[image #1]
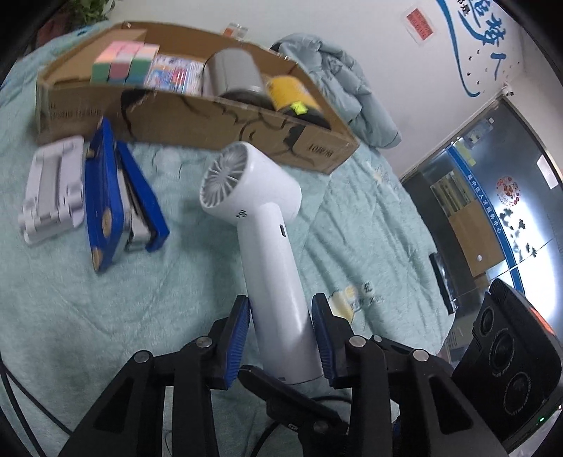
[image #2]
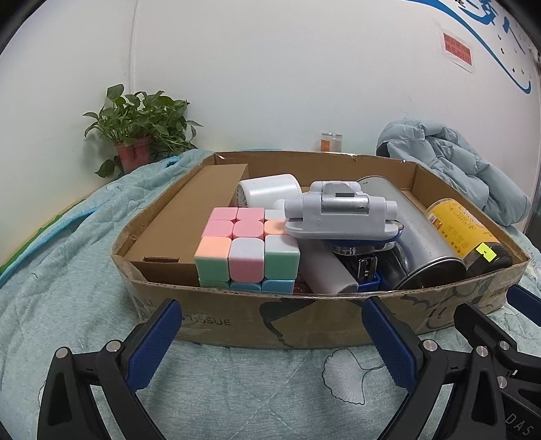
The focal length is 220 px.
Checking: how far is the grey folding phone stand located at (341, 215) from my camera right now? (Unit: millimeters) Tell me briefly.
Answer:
Around 105 millimetres.
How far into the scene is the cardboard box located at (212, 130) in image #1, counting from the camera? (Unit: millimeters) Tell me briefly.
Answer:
196 millimetres.
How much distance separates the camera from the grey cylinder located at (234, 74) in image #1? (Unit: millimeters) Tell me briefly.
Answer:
Depth: 188 millimetres.
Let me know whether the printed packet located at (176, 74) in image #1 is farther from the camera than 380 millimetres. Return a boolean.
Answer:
False
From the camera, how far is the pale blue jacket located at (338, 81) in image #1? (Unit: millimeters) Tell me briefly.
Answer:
481 millimetres or so.
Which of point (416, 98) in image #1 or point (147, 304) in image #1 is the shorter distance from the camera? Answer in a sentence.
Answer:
Point (147, 304) in image #1 is in front.
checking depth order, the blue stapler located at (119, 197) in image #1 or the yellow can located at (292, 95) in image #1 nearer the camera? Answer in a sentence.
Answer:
The blue stapler is nearer.
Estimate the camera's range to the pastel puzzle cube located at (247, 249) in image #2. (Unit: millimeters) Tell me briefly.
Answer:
About 117 millimetres.
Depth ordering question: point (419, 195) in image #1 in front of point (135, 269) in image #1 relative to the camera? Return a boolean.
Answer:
False
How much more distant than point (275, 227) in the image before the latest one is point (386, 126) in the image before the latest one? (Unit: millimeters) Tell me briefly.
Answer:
380 millimetres farther.
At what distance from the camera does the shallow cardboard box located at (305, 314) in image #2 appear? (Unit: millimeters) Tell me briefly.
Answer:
Approximately 122 millimetres.
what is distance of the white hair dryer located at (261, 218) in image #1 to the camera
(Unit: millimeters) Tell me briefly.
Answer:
Somewhere near 130 millimetres.
